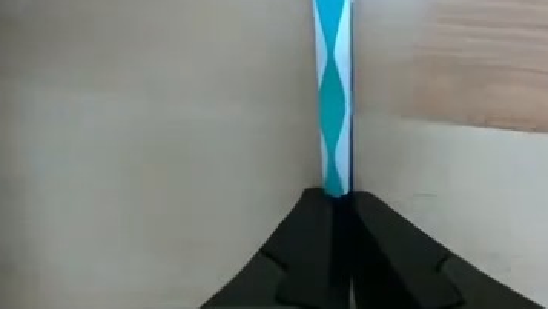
Need depth of point (x=131, y=220) from the camera. [m] Just the number.
0.116
What's the z-distance of point (x=229, y=53) from the camera? [m] Just the number.
0.107
Please give distance of point (x=269, y=74) from point (x=229, y=53). [m] Just the number.
0.010
How far does the camera sit from point (x=13, y=71)? [m] Just the number.
0.110
distance from camera to point (x=207, y=219)? [m] Just the number.
0.115
Please give distance of point (x=13, y=71) from point (x=51, y=48). [m] Just the number.
0.010
